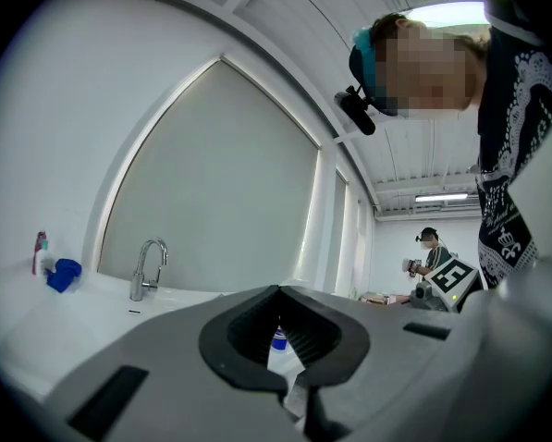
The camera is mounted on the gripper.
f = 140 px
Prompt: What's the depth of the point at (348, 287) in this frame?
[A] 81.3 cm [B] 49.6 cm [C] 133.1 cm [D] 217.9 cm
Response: D

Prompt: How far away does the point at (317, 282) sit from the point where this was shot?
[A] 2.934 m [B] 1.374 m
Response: B

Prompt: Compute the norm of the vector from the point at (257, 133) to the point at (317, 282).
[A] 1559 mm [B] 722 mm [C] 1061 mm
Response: A

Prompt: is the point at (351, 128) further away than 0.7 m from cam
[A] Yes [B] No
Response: A

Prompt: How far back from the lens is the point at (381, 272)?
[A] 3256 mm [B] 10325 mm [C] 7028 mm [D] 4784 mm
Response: A

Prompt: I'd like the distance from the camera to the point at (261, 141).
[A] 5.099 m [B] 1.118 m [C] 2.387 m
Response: B

